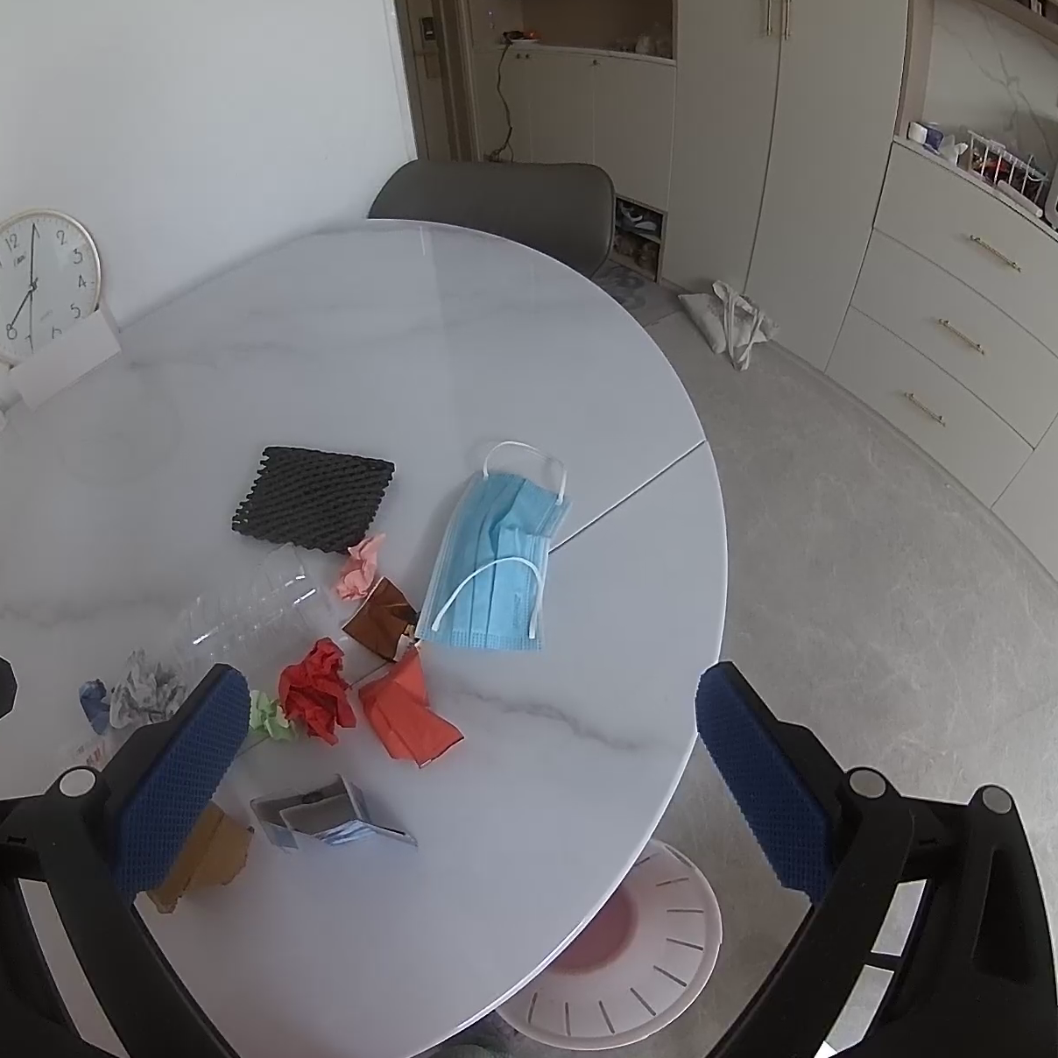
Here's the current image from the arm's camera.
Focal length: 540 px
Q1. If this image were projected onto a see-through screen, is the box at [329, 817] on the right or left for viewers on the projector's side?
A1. left

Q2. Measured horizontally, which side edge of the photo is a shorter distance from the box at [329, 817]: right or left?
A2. left

